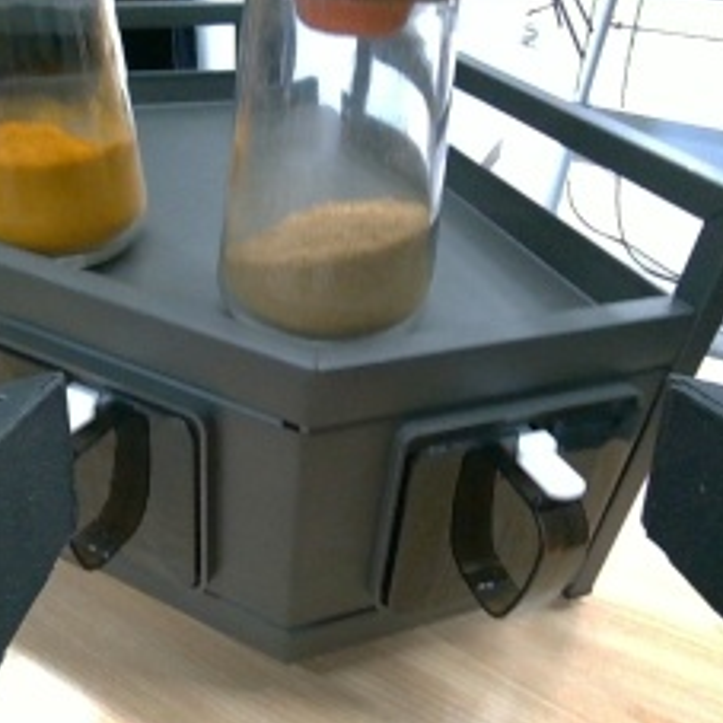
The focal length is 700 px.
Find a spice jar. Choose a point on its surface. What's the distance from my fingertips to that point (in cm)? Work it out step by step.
Where the fingertips would meet: at (352, 409), depth ≈ 11.2 cm
Spice jar: at (348, 46), depth ≈ 15.9 cm
Forward = object depth - fingertip depth = 15.9 - 11.2 = 4.7 cm
Right of the fingertips ≈ 0.3 cm
Down from the fingertips ≈ -8.1 cm
Total distance = √(forward² + right² + down²) = √(4.7² + 0.3² + (-8.1)²) = 9.4 cm
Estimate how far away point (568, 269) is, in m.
0.258
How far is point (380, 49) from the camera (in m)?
0.160
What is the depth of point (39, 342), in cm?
21.4
